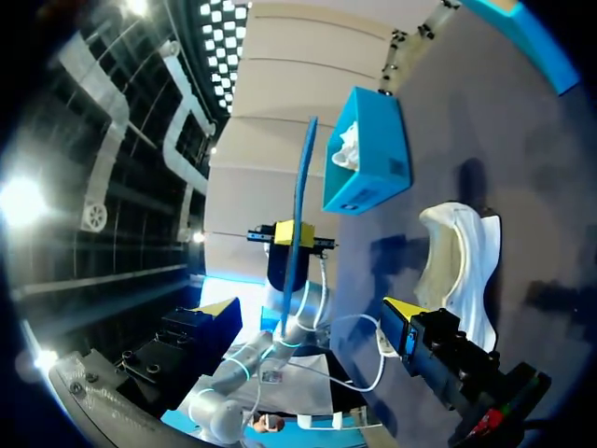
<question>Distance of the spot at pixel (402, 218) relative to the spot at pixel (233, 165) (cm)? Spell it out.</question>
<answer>one hundred seventy-six centimetres</answer>
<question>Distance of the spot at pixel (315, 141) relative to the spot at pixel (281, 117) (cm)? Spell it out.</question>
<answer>fifty-three centimetres</answer>
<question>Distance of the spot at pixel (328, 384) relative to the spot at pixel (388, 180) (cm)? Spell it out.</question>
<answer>ninety-seven centimetres</answer>
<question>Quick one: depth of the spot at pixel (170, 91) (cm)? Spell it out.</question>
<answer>two hundred ninety-five centimetres</answer>
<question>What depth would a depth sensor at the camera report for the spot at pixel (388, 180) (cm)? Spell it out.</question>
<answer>forty-two centimetres</answer>
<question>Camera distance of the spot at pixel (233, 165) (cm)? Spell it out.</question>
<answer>one hundred seventy-seven centimetres</answer>
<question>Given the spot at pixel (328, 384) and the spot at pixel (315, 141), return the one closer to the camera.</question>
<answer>the spot at pixel (328, 384)</answer>
